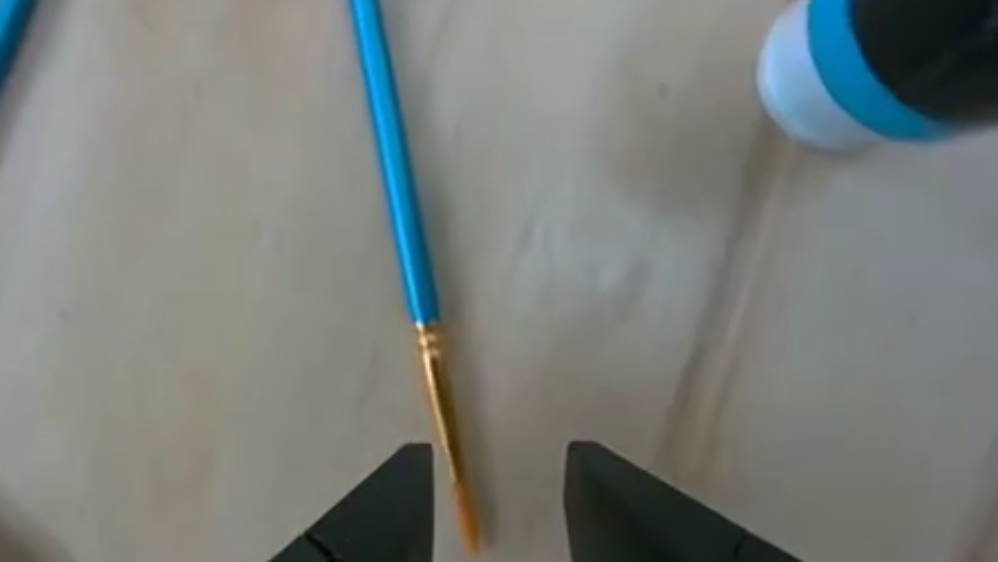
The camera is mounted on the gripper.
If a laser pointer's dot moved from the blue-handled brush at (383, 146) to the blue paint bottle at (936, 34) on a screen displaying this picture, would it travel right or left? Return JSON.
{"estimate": "right"}
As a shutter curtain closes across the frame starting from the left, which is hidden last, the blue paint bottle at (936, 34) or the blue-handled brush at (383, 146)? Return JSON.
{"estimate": "the blue paint bottle"}
